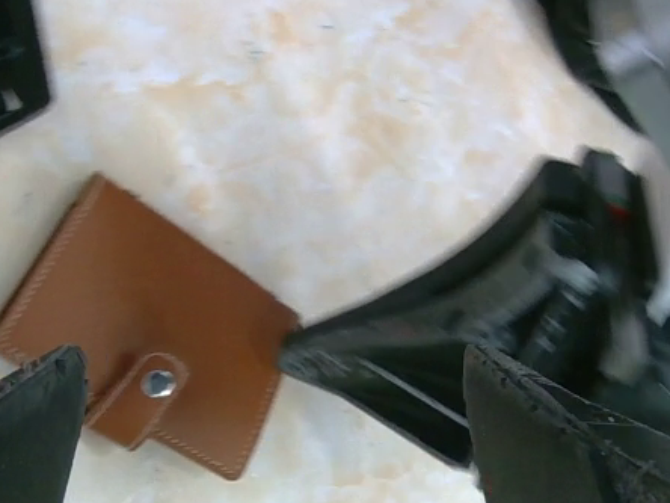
[request] With the gripper held fixed, is a leftward move what the card holder seen at (x=132, y=293) needs to line up with it?
[reply] no
[request] Moving 10 centimeters along the pointing direction, do the gripper's fingertips overshoot the card holder seen at (x=132, y=293)?
[reply] yes
